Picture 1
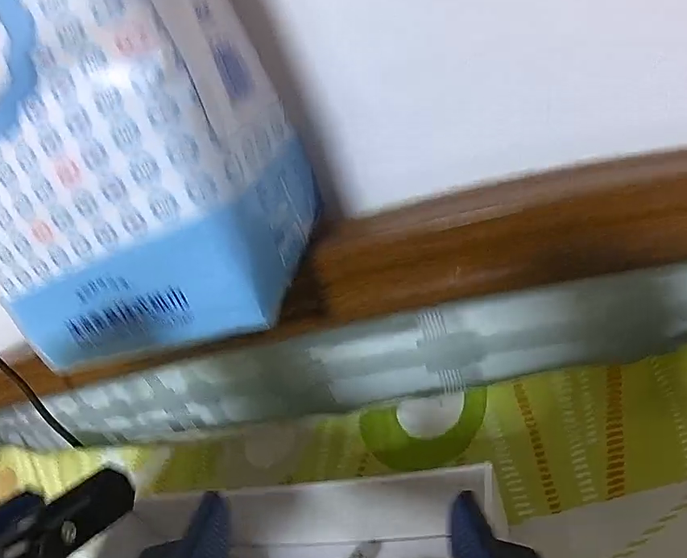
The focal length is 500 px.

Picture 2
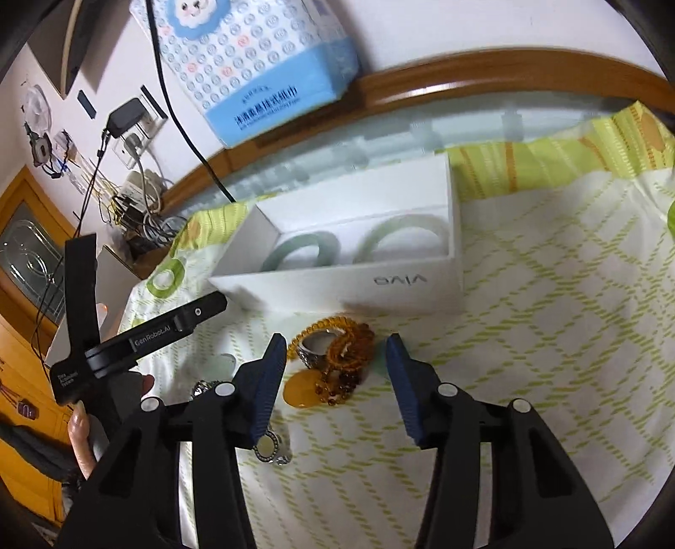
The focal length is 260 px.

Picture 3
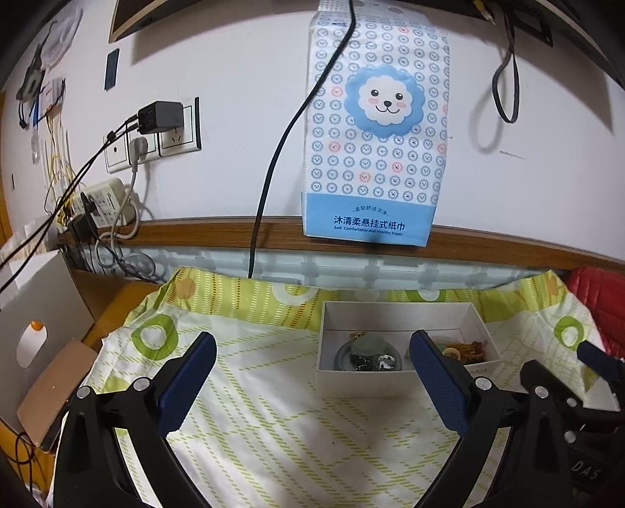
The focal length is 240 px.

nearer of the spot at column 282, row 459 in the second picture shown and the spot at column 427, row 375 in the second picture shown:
the spot at column 427, row 375 in the second picture shown
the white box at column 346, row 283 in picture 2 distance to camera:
136 mm
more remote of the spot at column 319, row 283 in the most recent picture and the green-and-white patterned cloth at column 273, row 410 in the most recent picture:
the spot at column 319, row 283 in the most recent picture
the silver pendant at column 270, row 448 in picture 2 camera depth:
124 mm
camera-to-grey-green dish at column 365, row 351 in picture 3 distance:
236 mm
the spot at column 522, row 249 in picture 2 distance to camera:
128 mm
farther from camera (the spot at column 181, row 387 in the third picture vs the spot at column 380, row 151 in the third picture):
the spot at column 380, row 151 in the third picture
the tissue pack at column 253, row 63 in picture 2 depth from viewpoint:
151 mm
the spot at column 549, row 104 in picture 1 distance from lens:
191 mm
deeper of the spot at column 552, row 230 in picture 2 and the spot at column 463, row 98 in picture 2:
the spot at column 463, row 98 in picture 2
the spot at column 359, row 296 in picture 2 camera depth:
142 mm
